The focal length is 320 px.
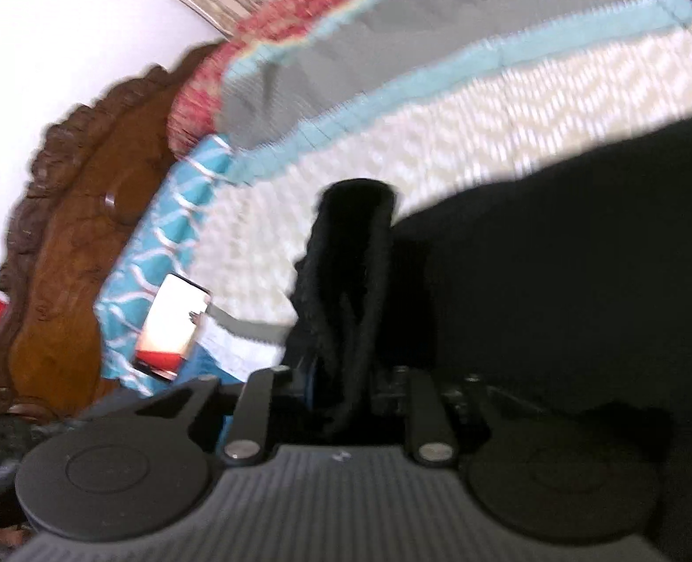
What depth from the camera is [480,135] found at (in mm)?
262

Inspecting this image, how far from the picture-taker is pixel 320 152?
48.4 cm

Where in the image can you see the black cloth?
(566, 280)

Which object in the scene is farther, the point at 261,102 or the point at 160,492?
the point at 261,102

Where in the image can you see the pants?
(349, 280)

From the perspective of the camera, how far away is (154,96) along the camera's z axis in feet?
2.874

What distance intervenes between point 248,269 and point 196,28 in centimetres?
136.5

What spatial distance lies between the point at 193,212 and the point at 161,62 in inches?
34.92

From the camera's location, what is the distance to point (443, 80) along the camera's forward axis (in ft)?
1.151

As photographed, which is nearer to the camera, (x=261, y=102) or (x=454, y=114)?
(x=454, y=114)

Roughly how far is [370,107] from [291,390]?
0.457 m

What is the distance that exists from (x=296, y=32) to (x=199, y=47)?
0.653 metres

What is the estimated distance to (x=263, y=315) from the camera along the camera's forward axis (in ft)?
1.178

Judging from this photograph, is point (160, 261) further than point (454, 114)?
Yes

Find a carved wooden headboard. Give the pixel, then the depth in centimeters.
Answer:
(68, 237), 66.5 centimeters

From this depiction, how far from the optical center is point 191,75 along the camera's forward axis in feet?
3.235

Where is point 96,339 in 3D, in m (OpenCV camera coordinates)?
(-0.664, 0.158, 0.689)

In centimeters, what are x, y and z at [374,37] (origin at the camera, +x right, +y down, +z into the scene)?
(5.6, -45.0, 48.9)

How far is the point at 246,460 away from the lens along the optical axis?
0.054 m

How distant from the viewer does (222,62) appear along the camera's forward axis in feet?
2.632
